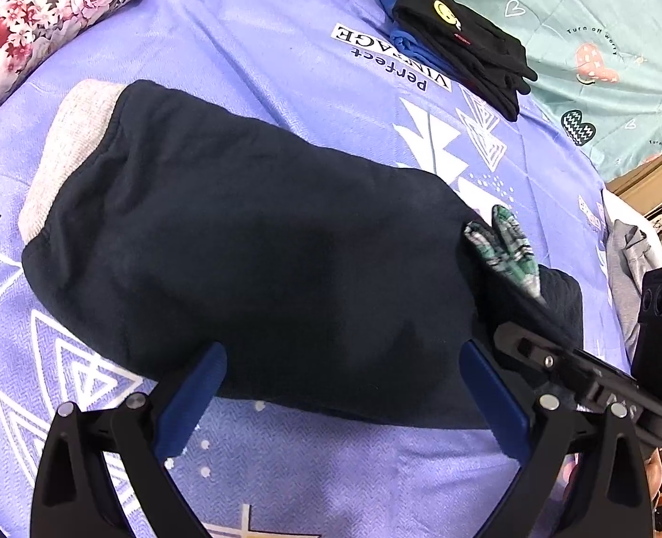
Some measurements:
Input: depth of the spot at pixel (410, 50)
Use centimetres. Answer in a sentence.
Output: The distance from the camera to the spot at pixel (410, 50) is 28.8 centimetres.
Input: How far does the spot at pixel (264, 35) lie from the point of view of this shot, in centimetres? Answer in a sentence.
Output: The camera is separated from the spot at pixel (264, 35) by 21.4 centimetres.
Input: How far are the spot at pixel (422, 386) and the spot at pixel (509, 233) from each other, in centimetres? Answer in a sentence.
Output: distance from the spot at pixel (422, 386) to the spot at pixel (509, 233) is roughly 11.8 centimetres
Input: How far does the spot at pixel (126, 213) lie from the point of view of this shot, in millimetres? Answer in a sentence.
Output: The spot at pixel (126, 213) sits 110 millimetres from the camera.
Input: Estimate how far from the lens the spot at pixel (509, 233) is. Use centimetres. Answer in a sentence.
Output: From the viewpoint of this photo, the spot at pixel (509, 233) is 17.2 centimetres away.
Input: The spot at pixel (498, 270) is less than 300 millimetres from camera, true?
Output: yes
